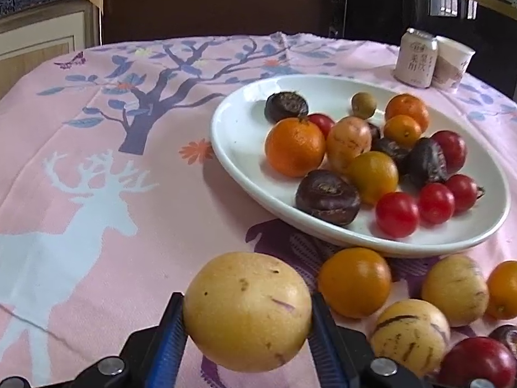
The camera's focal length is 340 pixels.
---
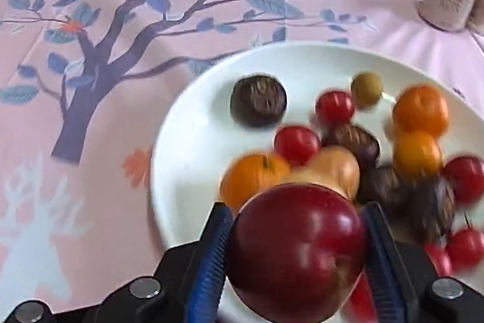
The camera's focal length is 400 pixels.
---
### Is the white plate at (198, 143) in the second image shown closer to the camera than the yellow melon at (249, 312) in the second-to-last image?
No.

